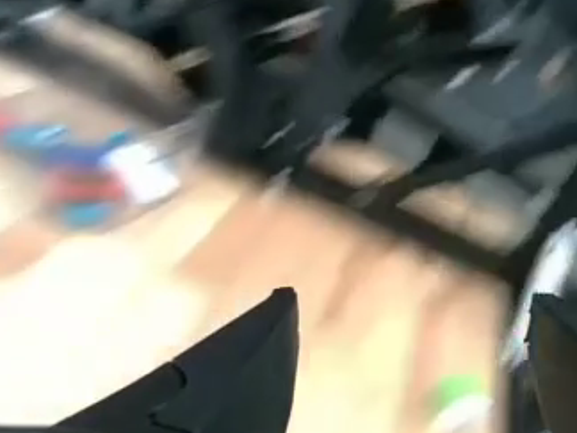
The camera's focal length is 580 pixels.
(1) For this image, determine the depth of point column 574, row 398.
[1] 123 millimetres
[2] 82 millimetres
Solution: [2] 82 millimetres
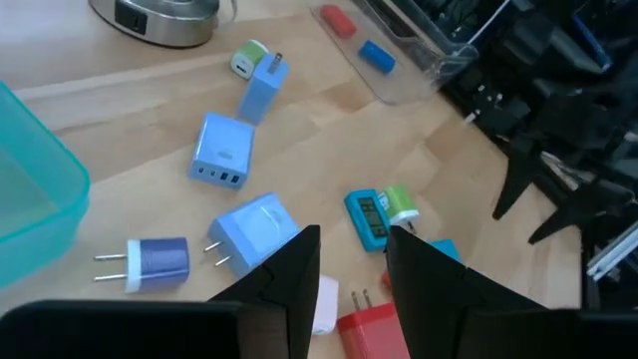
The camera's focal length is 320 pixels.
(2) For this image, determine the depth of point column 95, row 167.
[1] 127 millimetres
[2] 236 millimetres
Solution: [2] 236 millimetres
